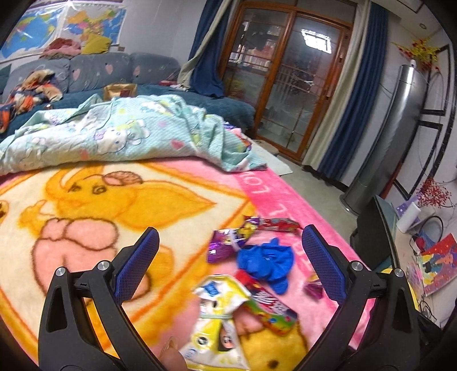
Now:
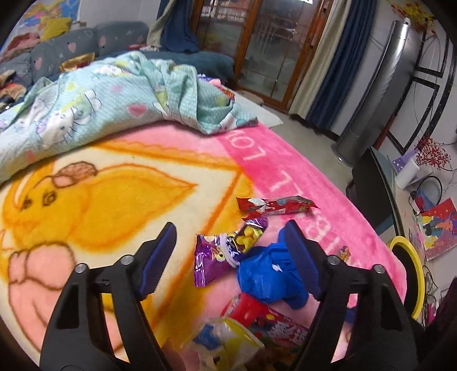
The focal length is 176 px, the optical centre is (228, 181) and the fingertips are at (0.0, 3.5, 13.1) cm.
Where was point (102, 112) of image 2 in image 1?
[150, 139]
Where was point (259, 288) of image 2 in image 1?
[251, 266]
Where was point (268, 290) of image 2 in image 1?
[257, 268]
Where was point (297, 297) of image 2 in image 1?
[278, 282]
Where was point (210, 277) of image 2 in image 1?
[218, 256]
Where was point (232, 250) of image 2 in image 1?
[236, 238]
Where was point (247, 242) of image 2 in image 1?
[246, 233]
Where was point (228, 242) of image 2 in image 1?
[234, 232]
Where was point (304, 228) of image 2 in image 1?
[291, 243]
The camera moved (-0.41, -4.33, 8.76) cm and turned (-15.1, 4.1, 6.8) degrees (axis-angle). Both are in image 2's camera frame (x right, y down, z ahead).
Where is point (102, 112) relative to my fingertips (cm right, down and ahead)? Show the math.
Same point in image 1: (150, 139)
Lens distortion: too large to triangulate
Depth ≈ 21.3 cm
Right of the camera ≈ -20.2 cm
Down from the camera ≈ -11.2 cm
From the fingertips = (right, down, depth) - fingertips = (-20.2, -11.2, 21.3) - (0.0, 3.5, 13.1) = (-20.2, -14.7, 8.2) cm
Between the fingers? no
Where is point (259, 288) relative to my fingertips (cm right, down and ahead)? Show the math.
Same point in image 1: (251, 266)
Lens distortion: too large to triangulate
Depth ≈ 12.2 cm
Right of the camera ≈ 2.5 cm
Down from the camera ≈ 8.7 cm
From the fingertips = (right, down, depth) - fingertips = (2.5, 8.7, 12.2) - (0.0, 3.5, 13.1) = (2.5, 5.2, -0.9) cm
Between the fingers? no
